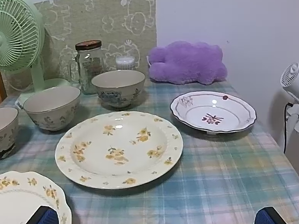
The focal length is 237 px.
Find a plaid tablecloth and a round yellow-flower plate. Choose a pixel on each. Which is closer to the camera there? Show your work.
Plaid tablecloth: at (196, 204), depth ~ 31.0 cm
Round yellow-flower plate: at (119, 144), depth ~ 42.1 cm
Comparison: 31.0 < 42.1
Closer to the camera: plaid tablecloth
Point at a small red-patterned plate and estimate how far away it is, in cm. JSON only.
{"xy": [213, 115], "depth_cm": 49.8}
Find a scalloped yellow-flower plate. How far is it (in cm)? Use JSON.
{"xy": [4, 216], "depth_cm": 27.4}
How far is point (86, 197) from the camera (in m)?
0.324
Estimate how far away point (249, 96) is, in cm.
80.4
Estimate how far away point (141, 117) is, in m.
0.446
